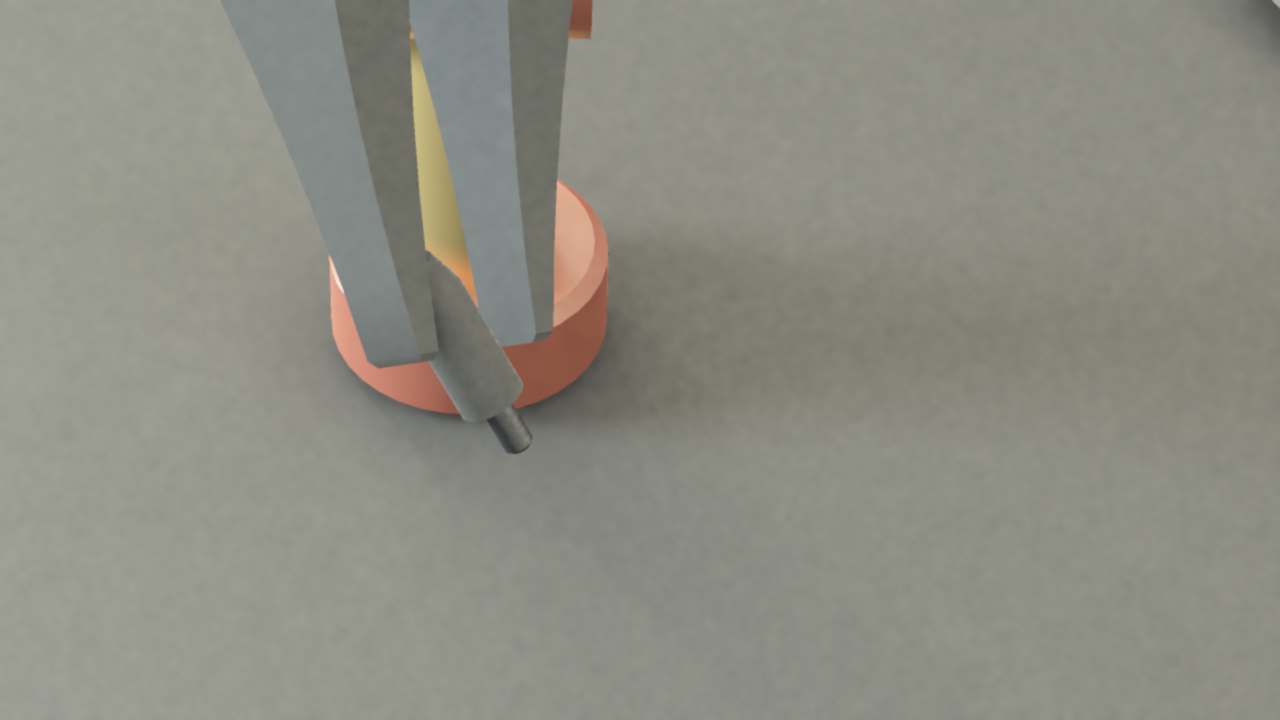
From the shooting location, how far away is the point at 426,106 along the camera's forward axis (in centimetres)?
123.3

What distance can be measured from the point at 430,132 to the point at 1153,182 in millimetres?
254

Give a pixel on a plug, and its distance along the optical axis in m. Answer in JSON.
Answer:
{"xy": [474, 361], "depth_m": 0.779}

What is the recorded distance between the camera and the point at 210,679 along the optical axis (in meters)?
1.218

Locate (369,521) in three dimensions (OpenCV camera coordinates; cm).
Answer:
(-7.6, 4.6, 126.2)

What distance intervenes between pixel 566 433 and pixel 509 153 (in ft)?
1.647

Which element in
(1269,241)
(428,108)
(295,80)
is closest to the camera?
(295,80)

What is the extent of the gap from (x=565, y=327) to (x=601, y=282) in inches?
0.77

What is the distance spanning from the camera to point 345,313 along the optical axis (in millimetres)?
1289

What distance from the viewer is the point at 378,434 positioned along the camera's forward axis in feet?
4.224

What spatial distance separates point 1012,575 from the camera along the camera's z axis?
1.253m

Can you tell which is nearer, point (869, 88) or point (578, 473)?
point (578, 473)

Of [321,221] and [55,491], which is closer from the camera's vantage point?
[321,221]

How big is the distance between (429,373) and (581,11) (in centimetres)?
13.3

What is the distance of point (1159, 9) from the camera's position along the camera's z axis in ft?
4.703

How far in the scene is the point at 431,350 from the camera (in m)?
0.768

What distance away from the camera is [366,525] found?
126.1 centimetres

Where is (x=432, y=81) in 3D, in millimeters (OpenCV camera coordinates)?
(-37, -50, 799)
